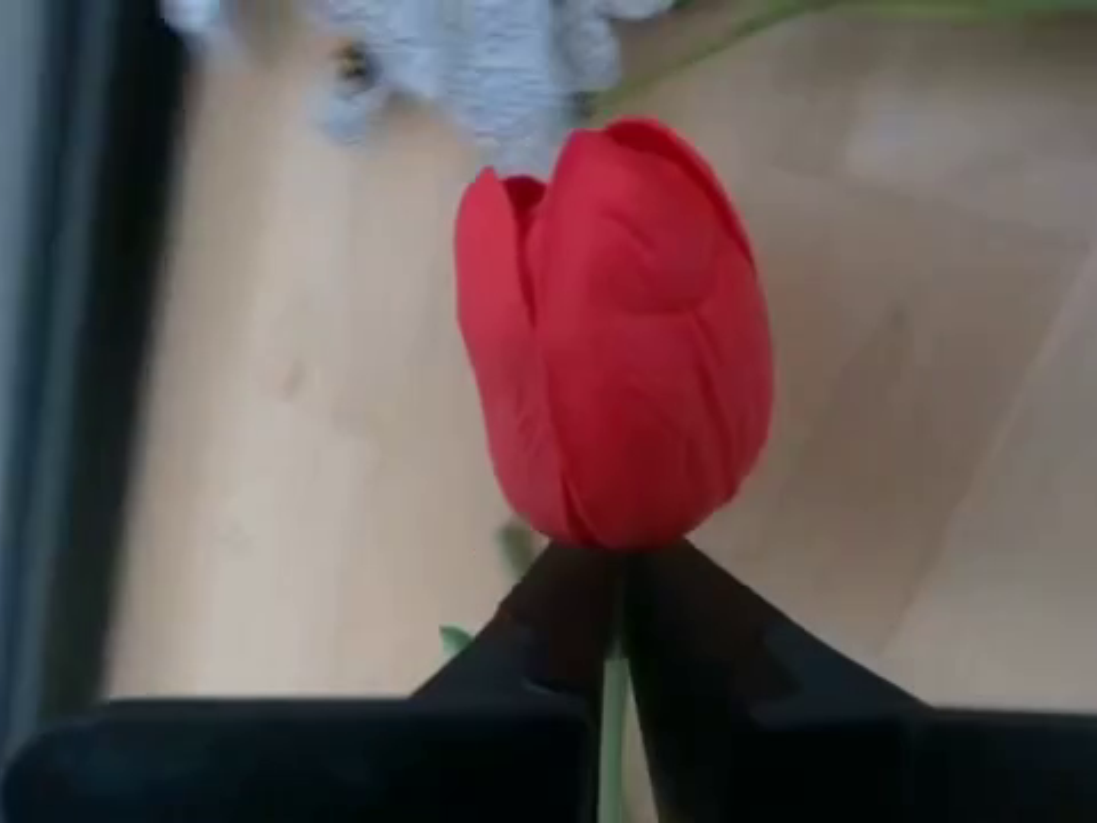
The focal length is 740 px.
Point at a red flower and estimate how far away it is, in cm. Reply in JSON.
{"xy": [611, 307], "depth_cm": 8.1}
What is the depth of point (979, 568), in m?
0.112
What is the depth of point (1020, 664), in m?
0.112
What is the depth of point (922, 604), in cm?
11.6
